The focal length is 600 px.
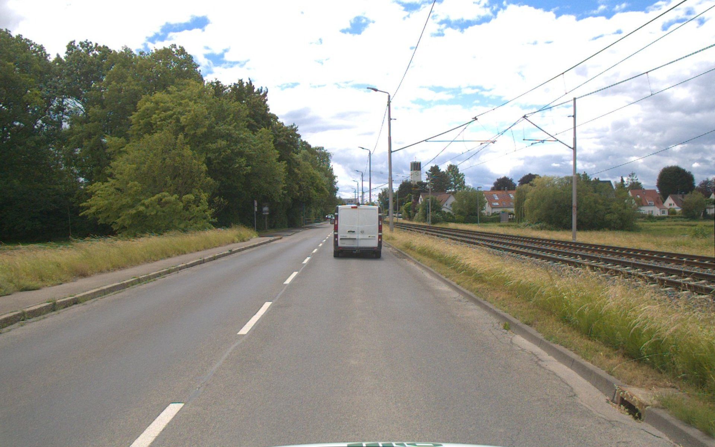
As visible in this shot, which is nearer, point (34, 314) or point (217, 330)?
point (217, 330)

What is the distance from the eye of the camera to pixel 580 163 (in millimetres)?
36751

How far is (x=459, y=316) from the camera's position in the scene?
939cm

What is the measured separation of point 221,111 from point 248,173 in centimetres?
580

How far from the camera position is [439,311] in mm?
9842

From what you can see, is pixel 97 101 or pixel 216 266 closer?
pixel 216 266

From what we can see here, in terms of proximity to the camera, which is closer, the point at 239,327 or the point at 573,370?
the point at 573,370

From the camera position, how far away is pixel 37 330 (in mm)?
8594

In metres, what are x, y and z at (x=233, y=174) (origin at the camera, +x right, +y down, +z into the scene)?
(-11.20, -3.72, 51.90)

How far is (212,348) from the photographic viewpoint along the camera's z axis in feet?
22.9

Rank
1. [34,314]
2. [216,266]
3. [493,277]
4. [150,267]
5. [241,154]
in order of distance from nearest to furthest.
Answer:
[34,314] → [493,277] → [150,267] → [216,266] → [241,154]

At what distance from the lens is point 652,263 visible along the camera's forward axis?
18817mm

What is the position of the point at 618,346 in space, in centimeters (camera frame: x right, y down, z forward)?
(281, 133, 663)

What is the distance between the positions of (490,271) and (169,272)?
374 inches

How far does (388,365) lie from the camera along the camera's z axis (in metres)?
6.28

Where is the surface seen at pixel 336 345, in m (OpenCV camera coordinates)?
(-0.32, 1.43, 7.18)

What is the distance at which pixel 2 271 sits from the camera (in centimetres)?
1298

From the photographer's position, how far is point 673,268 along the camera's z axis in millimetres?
16249

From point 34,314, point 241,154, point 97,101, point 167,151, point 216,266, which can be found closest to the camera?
point 34,314

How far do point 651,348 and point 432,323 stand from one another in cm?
346

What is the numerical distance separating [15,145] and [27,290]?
2196 inches

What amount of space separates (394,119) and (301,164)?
42.7m

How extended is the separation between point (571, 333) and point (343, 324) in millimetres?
3121
